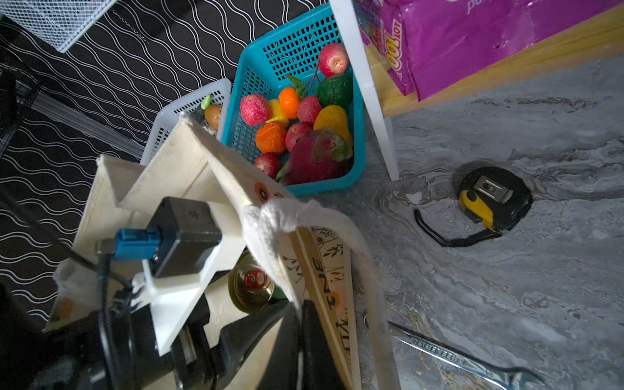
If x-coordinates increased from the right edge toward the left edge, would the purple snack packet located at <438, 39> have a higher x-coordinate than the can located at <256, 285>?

no

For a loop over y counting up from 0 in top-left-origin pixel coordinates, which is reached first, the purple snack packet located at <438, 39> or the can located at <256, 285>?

the purple snack packet

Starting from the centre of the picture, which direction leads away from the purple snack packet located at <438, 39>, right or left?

left

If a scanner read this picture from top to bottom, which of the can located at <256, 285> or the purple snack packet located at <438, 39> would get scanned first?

the purple snack packet

